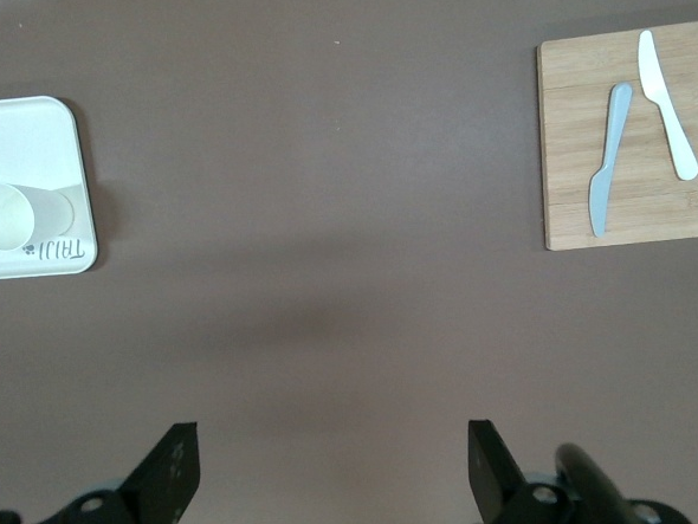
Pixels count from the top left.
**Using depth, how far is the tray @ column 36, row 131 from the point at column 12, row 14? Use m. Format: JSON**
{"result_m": 0.137}

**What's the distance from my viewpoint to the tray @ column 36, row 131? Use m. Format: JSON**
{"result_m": 0.578}

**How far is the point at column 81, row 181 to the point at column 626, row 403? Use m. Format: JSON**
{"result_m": 0.755}

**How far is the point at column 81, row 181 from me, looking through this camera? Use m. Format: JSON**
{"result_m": 0.583}

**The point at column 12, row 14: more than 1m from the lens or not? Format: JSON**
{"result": false}

